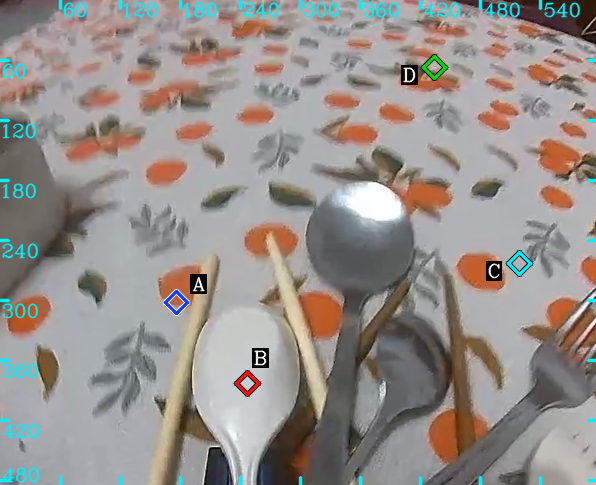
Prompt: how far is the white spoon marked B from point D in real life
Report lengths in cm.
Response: Approx. 30.4 cm.

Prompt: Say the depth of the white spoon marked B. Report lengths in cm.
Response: Approx. 12.2 cm.

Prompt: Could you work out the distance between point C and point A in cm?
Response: Approx. 14.3 cm.

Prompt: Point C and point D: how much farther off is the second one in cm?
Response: Approx. 15.0 cm.

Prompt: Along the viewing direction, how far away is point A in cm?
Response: Approx. 17.9 cm.

